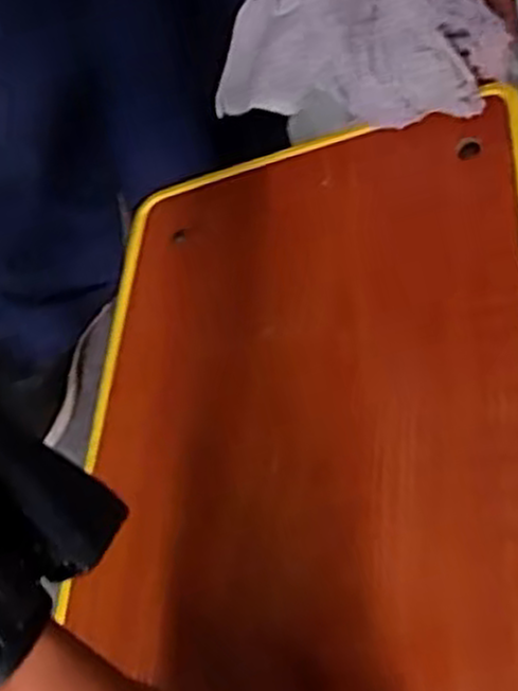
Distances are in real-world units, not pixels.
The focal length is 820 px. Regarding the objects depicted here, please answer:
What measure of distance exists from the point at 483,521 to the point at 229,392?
148mm

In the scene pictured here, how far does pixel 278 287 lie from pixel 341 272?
39 millimetres

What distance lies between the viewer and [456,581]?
1.003 feet

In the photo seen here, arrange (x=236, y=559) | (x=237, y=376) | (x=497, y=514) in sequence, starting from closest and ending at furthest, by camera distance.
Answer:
(x=497, y=514) < (x=236, y=559) < (x=237, y=376)

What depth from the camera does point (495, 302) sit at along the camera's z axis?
1.132ft

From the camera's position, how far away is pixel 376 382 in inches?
14.36

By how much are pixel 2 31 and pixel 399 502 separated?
377 mm

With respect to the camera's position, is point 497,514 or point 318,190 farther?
point 318,190

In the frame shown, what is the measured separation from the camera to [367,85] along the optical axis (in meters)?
0.394

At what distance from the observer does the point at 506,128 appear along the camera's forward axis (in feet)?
1.289

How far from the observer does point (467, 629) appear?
0.972ft

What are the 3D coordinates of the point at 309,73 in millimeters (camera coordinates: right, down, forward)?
(25, -135, 403)

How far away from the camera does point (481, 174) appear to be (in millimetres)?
388

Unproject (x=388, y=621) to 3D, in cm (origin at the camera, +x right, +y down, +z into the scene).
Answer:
(4.9, 10.5, 31.3)

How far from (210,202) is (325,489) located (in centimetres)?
20.3

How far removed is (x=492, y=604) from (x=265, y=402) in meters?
0.145

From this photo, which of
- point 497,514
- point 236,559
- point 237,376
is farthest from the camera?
point 237,376

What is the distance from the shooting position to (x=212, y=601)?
13.83 inches

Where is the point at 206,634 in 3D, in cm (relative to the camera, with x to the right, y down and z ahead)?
(-2.2, 12.0, 34.3)

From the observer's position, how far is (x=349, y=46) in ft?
1.266

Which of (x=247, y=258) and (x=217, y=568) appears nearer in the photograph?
(x=217, y=568)

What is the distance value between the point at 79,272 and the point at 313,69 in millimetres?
425

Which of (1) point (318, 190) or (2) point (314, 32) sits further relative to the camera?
(1) point (318, 190)
